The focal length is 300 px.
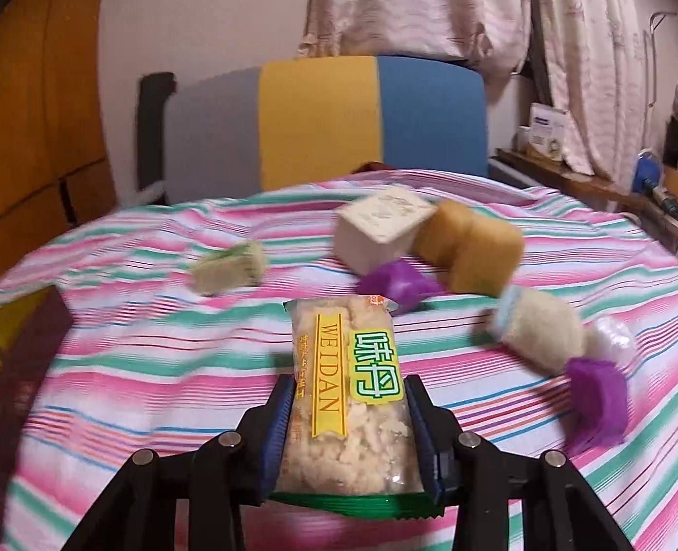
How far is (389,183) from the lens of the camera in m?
0.451

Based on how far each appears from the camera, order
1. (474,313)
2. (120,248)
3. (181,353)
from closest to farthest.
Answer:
1. (181,353)
2. (474,313)
3. (120,248)

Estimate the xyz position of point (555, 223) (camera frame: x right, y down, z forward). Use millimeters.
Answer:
(369, -99, 411)

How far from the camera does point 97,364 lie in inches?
6.77

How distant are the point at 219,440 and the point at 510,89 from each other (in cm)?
150.6

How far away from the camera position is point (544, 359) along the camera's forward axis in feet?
0.532

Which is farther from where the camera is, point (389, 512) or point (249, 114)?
point (249, 114)

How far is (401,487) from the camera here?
0.241ft

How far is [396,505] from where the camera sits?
70 millimetres

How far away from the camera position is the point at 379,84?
0.810 m

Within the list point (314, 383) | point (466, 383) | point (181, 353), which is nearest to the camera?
point (314, 383)

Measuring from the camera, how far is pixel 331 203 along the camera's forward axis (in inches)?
16.84

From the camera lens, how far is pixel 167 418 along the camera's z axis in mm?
148

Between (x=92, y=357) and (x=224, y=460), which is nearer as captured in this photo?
(x=224, y=460)

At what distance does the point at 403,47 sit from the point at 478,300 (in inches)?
39.03

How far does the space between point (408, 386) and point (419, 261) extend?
21.5 centimetres

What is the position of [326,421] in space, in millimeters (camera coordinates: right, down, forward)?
(-5, 48, 92)

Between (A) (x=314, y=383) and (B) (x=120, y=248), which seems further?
(B) (x=120, y=248)

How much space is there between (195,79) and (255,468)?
1368mm

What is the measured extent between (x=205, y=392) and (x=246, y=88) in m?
0.985

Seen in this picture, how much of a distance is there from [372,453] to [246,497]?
43 millimetres

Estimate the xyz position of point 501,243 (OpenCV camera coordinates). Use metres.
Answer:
(0.135, -0.030, 0.223)

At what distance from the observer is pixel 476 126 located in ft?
2.761
